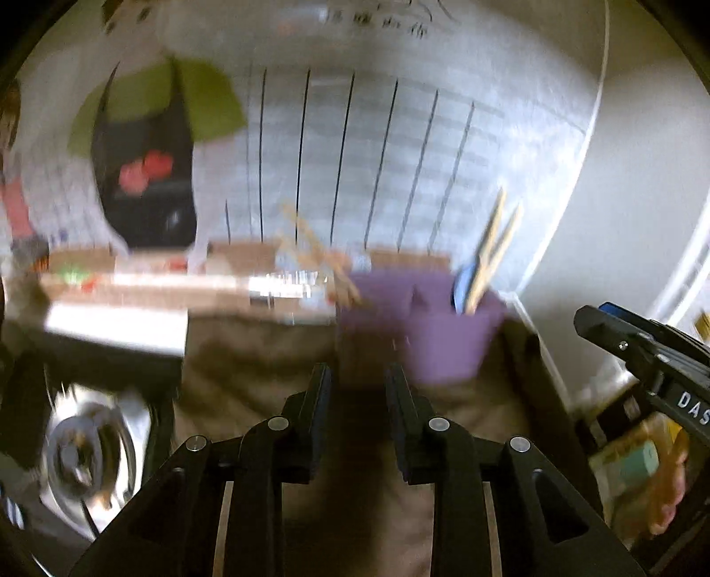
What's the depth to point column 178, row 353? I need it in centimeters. 29.7 cm
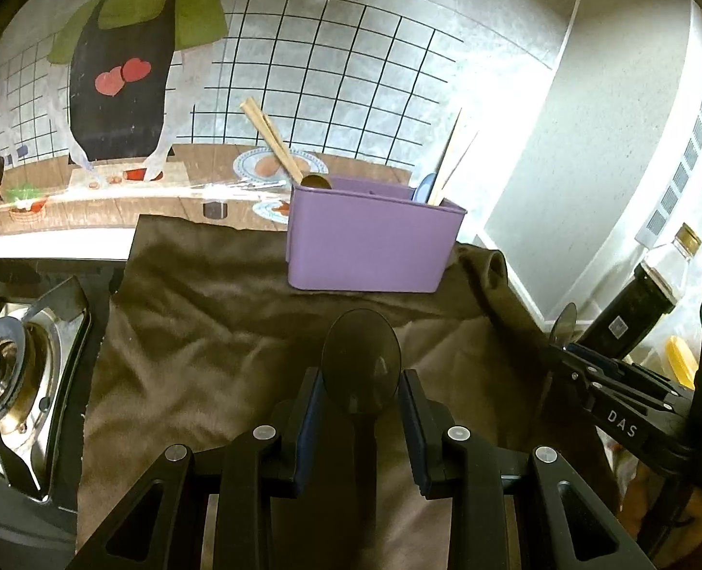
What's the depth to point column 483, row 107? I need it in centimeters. 30.7 cm
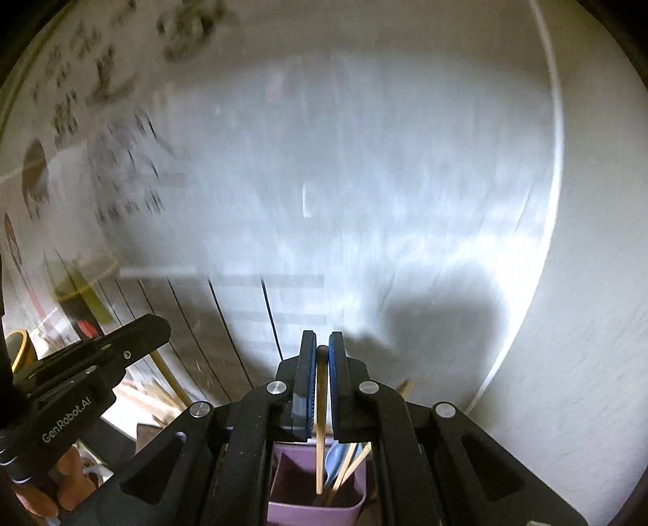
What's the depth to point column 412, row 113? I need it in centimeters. 9.4 cm
